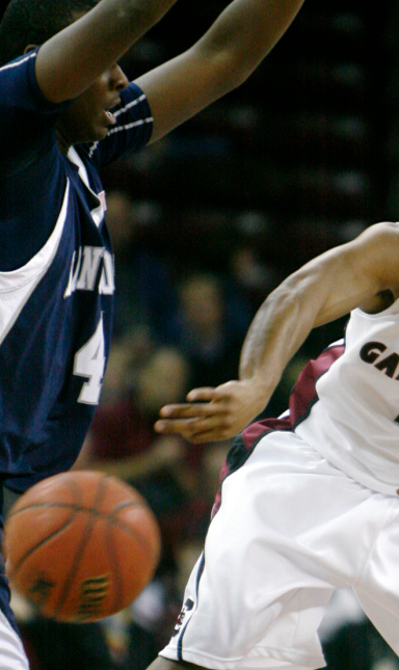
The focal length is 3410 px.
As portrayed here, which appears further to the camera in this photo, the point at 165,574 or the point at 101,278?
the point at 165,574

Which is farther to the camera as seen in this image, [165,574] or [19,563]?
[165,574]

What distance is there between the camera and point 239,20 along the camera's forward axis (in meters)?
7.93

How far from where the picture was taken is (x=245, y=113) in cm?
2321

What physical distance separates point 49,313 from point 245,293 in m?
13.3

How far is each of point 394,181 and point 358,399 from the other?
1479 centimetres

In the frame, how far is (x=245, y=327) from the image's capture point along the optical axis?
753 inches

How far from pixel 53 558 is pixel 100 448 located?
8938 millimetres

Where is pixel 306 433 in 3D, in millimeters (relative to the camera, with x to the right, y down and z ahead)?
(273, 252, 8713)

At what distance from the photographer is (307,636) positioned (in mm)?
8242

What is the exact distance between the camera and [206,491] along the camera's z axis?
670 inches

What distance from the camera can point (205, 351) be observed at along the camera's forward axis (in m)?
18.7

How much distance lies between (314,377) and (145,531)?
722mm

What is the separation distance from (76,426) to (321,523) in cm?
138

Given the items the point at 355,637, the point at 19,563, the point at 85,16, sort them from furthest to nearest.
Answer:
the point at 355,637
the point at 19,563
the point at 85,16

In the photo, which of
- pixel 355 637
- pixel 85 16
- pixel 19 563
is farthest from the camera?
pixel 355 637

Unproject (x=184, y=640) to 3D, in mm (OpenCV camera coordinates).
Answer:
(-34, 696, 7746)

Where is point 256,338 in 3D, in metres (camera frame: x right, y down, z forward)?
(0.12, 0.01, 6.96)

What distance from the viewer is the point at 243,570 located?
788 cm

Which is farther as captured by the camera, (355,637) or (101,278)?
(355,637)

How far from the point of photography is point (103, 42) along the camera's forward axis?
20.0 feet

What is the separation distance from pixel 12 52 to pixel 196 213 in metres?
15.0

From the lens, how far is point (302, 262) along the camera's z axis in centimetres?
2170
